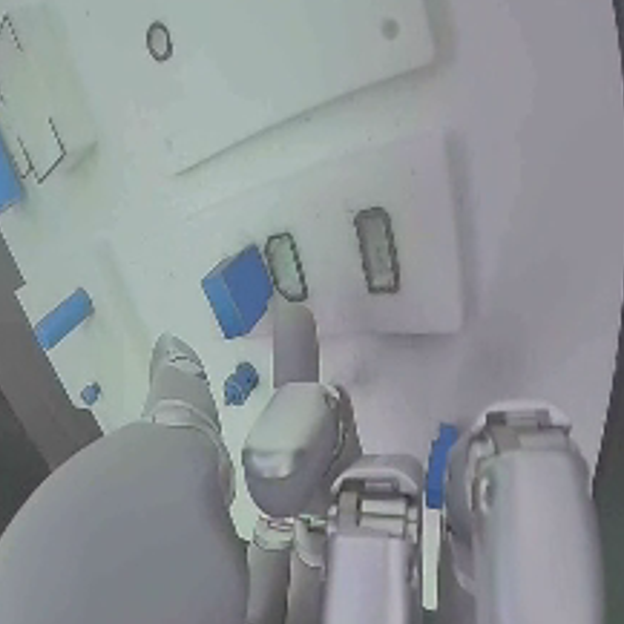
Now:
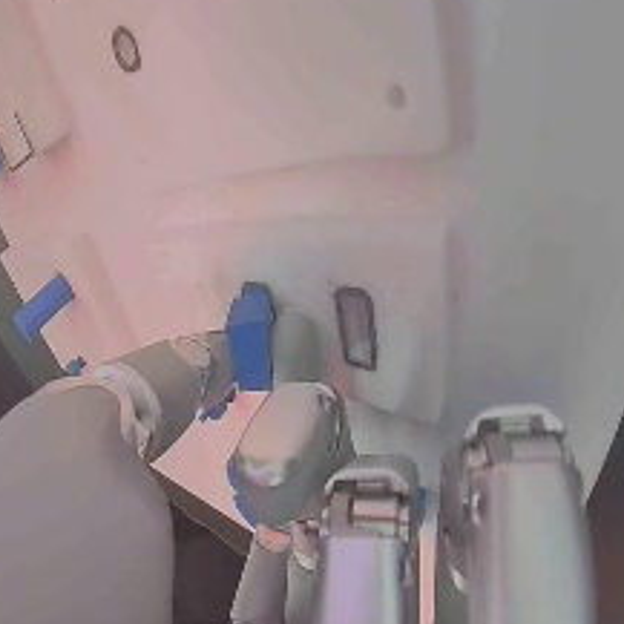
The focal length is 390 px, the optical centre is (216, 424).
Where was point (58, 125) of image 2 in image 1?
[87, 133]
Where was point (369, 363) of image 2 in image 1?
[392, 284]
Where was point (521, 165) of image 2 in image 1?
[493, 65]
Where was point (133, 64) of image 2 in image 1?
[165, 53]
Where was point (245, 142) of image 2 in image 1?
[267, 98]
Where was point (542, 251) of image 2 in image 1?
[523, 134]
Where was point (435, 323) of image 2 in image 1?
[446, 220]
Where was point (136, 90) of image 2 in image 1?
[167, 76]
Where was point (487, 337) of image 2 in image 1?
[492, 231]
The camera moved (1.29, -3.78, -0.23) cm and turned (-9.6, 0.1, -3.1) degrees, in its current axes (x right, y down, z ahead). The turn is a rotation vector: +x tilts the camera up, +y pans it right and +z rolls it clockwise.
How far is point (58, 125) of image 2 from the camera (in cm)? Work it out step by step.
Same point in image 1: (87, 133)
Lens distortion: too large to triangulate
Depth ~ 14.3 cm
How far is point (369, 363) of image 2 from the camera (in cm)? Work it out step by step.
Same point in image 1: (392, 284)
Lens distortion: too large to triangulate
Depth ~ 11.3 cm
